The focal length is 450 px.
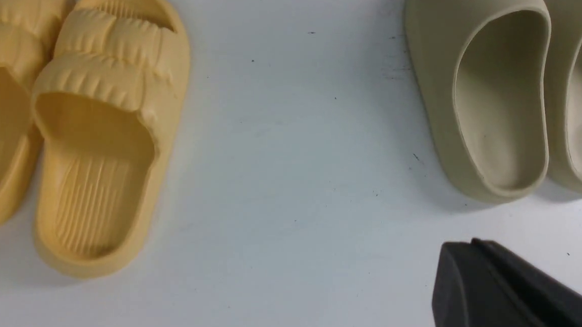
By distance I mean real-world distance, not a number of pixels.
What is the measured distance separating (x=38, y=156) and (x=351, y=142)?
0.854 feet

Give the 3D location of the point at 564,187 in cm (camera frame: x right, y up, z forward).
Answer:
(24.5, -2.1, 40.9)

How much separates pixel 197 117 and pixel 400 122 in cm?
18.2

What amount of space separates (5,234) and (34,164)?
0.189 ft

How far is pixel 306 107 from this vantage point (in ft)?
1.350

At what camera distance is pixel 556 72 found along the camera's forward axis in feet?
1.273

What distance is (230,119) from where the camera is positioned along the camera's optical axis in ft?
1.315

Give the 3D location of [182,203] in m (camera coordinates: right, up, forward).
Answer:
(-0.089, -0.033, 0.375)

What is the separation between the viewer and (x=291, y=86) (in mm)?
415

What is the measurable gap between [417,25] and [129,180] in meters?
0.290

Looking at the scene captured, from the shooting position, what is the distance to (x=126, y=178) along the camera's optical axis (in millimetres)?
364

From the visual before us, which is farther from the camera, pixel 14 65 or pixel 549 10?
pixel 549 10

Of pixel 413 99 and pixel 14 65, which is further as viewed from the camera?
pixel 413 99

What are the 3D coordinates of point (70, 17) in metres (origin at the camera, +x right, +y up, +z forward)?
(-0.175, 0.116, 0.365)

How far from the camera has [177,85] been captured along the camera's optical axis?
1.239ft

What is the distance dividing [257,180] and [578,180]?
270 mm

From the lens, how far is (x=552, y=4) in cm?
40.8

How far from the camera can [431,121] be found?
1.329 feet

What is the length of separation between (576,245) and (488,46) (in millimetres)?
191

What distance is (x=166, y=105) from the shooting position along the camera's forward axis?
35.8 cm
